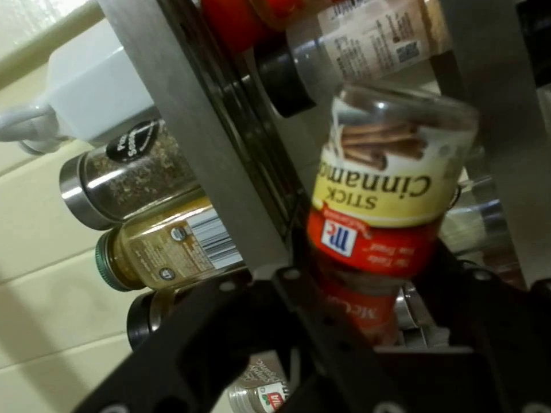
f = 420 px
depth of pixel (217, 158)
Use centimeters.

20.1 centimeters

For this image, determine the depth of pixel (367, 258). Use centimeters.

13.2 centimeters

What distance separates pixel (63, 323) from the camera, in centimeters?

39.3 centimeters

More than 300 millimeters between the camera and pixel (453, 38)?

no

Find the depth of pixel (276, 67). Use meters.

0.217 meters

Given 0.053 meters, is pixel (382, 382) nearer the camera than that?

no

